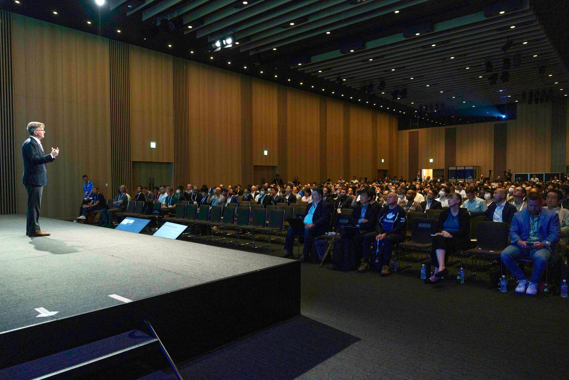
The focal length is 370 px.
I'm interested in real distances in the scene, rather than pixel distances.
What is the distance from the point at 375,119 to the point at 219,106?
41.8ft

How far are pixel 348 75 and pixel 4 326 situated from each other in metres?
15.1

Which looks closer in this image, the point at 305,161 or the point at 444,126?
the point at 305,161

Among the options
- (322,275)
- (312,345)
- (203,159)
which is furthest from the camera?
(203,159)

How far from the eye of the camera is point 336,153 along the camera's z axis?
21328mm

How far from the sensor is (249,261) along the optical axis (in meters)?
3.42

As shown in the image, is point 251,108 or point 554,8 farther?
point 251,108

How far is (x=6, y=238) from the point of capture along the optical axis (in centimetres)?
456

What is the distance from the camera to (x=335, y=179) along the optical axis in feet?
69.6

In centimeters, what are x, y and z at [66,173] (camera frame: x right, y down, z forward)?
(-681, -51, 1141)

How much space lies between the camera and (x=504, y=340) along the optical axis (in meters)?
3.07

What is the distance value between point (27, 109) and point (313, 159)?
12.9 metres

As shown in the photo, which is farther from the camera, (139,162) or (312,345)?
(139,162)

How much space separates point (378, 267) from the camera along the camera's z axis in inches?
217

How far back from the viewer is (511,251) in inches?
178

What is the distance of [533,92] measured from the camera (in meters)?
18.4

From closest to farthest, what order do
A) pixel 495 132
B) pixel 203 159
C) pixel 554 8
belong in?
pixel 554 8 < pixel 203 159 < pixel 495 132

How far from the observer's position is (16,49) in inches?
410

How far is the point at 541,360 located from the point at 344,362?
1455 millimetres

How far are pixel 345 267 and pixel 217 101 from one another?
37.5ft

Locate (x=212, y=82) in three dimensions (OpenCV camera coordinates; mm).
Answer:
(-2989, -4453, 15086)

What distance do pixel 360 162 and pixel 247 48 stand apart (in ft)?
41.2

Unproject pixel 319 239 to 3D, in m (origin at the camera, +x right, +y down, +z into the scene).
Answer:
(0.59, 0.84, 6.23)
